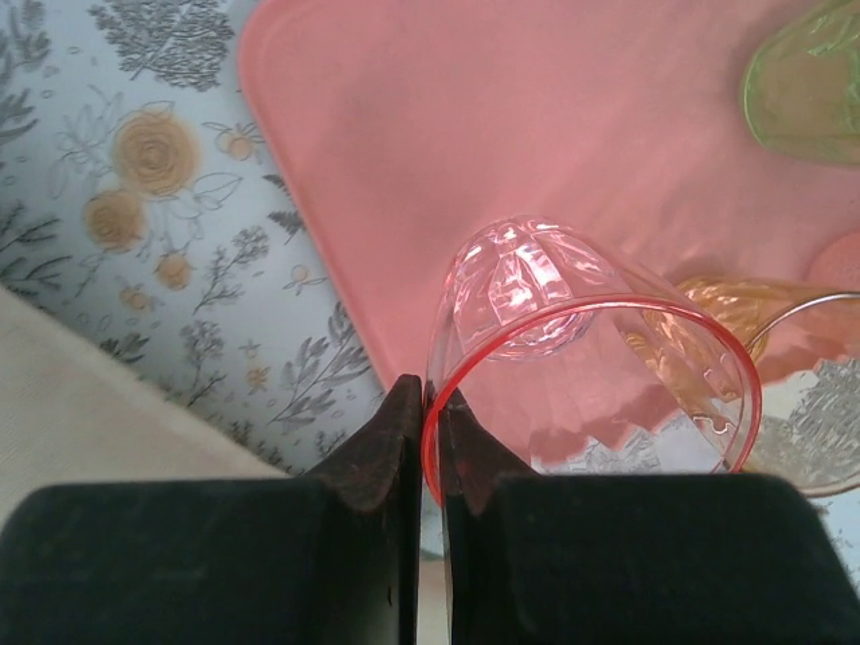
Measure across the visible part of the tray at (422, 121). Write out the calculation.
True size ≈ 22.0 cm
Edge pixels: (295, 201), (739, 85)
Size in the image = √((739 − 295)² + (201 − 85)²) = 459 px
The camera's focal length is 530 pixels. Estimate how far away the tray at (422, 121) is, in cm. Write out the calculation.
Depth = focal length × true size / size in the image = 530 × 22.0 / 459 = 25.4 cm
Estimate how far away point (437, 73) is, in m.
0.245
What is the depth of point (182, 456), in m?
0.199
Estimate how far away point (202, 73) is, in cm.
24.7
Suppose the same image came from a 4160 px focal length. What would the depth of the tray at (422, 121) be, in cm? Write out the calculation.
Depth = focal length × true size / size in the image = 4160 × 22.0 / 459 = 199.4 cm
